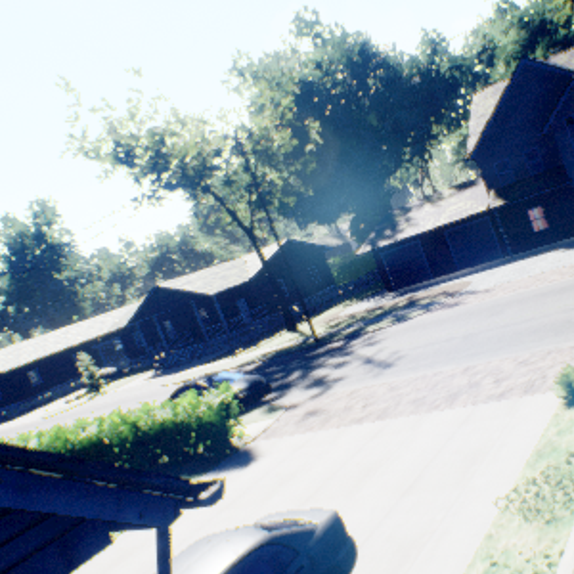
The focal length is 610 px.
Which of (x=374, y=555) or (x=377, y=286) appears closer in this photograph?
(x=374, y=555)

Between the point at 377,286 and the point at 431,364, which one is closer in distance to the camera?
the point at 431,364

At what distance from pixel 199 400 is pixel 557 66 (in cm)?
2884

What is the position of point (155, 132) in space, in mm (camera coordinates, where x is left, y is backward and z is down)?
(7371, -38079, -9149)

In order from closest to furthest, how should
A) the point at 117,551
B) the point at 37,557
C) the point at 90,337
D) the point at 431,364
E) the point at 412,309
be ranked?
the point at 37,557
the point at 117,551
the point at 431,364
the point at 412,309
the point at 90,337

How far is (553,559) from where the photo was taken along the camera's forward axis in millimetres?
7350

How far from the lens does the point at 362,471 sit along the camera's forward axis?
42.5 feet

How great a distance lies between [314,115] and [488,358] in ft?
177

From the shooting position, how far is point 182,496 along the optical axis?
15.2 feet

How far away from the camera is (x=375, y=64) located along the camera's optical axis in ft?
221

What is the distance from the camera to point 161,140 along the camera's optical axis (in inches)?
1536

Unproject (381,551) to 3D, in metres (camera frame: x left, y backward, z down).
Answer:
(-1.52, -9.43, 4.10)

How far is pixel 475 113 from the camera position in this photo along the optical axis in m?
40.6

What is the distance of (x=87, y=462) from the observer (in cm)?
422

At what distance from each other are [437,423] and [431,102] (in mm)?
63196

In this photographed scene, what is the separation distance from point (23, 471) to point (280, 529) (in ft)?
16.4

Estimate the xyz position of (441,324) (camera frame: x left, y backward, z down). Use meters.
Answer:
(-6.61, -25.15, 1.57)

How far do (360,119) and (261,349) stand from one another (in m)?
36.1

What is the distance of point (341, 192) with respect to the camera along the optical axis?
222 feet

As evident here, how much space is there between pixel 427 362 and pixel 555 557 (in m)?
12.5

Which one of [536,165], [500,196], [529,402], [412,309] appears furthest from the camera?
[536,165]

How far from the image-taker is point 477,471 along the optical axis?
10.6 meters

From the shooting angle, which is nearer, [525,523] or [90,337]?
[525,523]
